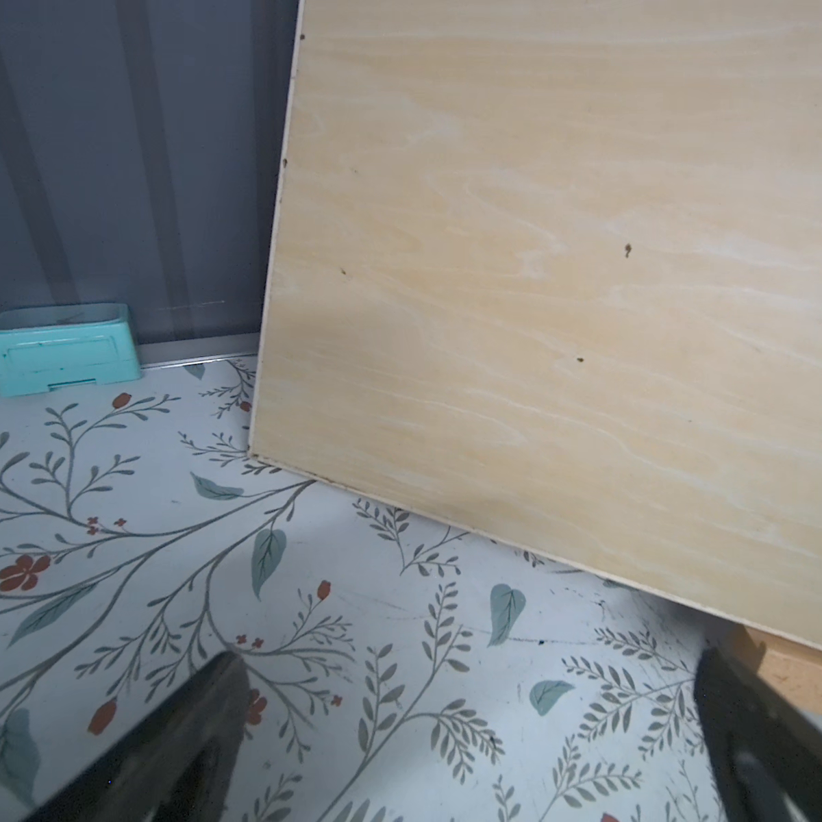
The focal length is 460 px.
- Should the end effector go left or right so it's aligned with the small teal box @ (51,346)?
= left
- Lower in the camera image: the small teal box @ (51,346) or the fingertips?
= the fingertips
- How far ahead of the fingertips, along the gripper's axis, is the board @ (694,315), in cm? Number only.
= 10.7
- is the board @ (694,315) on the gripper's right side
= yes
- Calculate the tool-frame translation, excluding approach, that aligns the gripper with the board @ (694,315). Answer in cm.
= right by 8.5, then up by 4.0
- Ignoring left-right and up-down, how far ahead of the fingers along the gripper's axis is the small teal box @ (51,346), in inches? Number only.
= 6.1
